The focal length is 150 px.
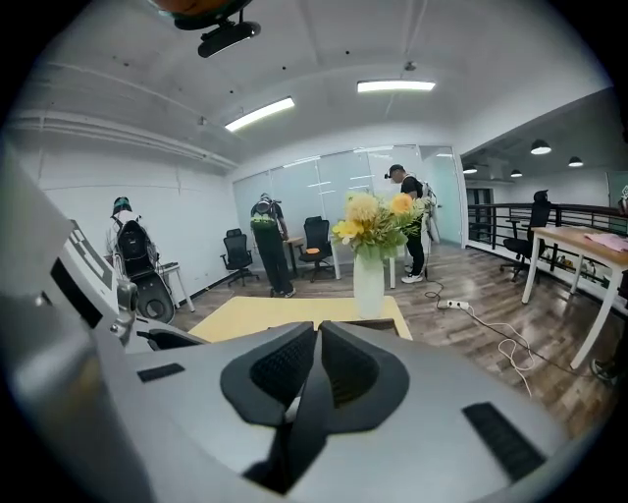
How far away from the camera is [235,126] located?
5.911ft

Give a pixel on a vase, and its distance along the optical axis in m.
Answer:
(368, 280), 0.283 m

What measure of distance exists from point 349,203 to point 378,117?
365.1 cm

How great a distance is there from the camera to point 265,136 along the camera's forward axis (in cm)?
286.0

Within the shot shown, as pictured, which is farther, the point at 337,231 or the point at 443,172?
the point at 443,172

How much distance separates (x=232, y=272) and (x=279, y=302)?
11.091 ft

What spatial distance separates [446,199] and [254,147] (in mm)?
4588

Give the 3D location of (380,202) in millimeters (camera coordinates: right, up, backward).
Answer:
(104, 78, -229)

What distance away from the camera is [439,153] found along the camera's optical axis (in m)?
2.34

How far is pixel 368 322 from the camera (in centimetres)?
21.7

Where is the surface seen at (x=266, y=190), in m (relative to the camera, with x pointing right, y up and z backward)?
(-1.152, 1.357, -3.115)

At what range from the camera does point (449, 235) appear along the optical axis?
280.4 cm

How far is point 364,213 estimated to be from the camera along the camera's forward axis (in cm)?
23.5

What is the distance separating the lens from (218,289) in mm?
2591

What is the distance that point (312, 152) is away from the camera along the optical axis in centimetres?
278.3

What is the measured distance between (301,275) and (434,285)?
2161mm

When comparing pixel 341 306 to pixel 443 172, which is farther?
pixel 443 172

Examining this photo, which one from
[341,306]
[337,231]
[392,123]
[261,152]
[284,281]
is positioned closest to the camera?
[337,231]
